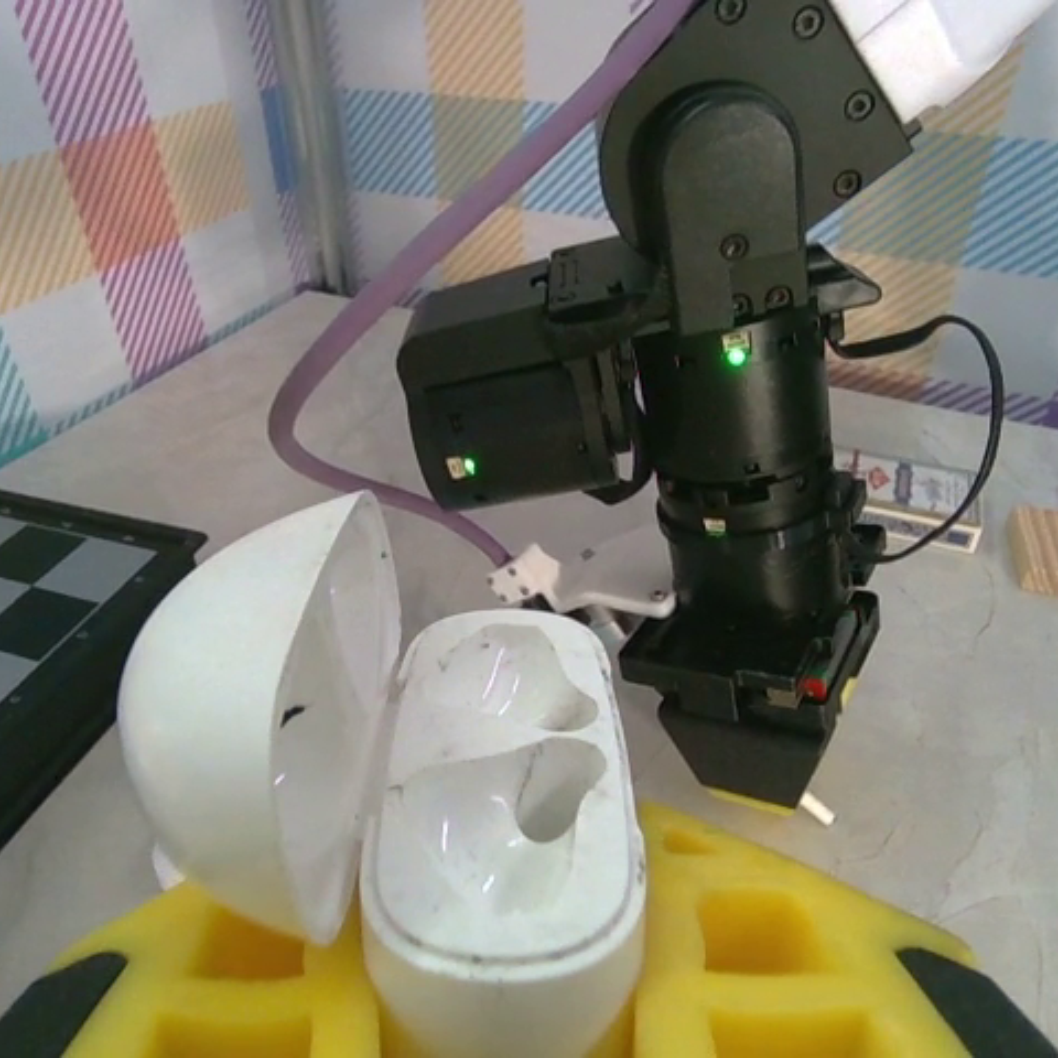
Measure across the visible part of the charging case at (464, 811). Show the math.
Real span ≈ 4.1 cm
Endpoints: (173, 594), (641, 943)
Apparent span = √((641 − 173)² + (943 − 594)²) = 584 px
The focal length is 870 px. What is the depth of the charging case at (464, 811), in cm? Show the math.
Distance = focal length × real span ÷ apparent span = 870 × 4.1 ÷ 584 = 6.1 cm
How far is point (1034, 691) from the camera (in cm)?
39.3
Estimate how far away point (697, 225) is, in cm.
20.2
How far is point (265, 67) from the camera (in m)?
0.744
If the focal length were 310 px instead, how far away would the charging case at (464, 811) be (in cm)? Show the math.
Distance = focal length × real span ÷ apparent span = 310 × 4.1 ÷ 584 = 2.2 cm
